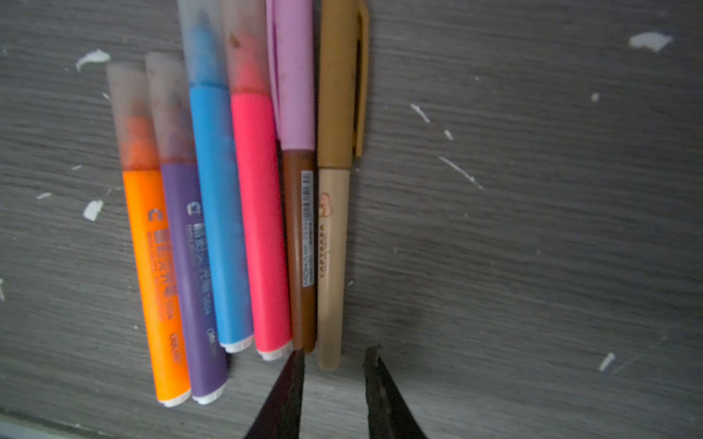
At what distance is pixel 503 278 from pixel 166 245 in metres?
0.14

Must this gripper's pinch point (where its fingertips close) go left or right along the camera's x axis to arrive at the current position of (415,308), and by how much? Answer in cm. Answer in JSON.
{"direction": "right", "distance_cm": 3.4}

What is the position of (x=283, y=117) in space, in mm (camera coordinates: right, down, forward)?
(-20, -35, 88)

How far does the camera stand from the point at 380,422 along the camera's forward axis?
0.07 meters

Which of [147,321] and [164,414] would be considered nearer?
[147,321]

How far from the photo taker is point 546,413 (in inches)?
4.27

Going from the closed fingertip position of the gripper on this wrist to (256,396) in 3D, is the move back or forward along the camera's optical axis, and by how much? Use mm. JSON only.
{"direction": "forward", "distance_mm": 26}

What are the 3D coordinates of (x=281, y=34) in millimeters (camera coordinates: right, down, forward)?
(-19, -60, 83)

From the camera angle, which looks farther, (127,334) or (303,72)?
(127,334)

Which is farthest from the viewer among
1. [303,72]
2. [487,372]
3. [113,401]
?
[113,401]

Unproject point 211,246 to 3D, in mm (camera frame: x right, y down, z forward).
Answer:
(-49, 9, 96)

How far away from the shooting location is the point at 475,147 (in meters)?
0.10

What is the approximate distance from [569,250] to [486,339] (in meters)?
0.05

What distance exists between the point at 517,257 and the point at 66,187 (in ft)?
0.66

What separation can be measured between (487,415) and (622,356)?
5.9 centimetres

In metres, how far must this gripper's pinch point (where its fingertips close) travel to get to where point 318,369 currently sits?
0.03

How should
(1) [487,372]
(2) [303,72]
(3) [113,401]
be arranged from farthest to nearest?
(3) [113,401] > (1) [487,372] > (2) [303,72]

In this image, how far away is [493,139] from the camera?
9.4 cm

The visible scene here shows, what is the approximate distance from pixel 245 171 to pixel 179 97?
36 mm

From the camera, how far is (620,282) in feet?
0.32

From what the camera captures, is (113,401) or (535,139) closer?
(535,139)

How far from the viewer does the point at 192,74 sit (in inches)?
3.47

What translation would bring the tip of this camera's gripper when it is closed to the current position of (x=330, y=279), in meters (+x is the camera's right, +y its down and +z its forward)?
(-0.002, -0.029, 0.004)

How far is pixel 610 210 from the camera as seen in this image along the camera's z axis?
94 millimetres

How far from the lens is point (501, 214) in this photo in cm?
9.8

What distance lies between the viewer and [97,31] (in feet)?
0.33

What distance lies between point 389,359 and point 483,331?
4.2 centimetres
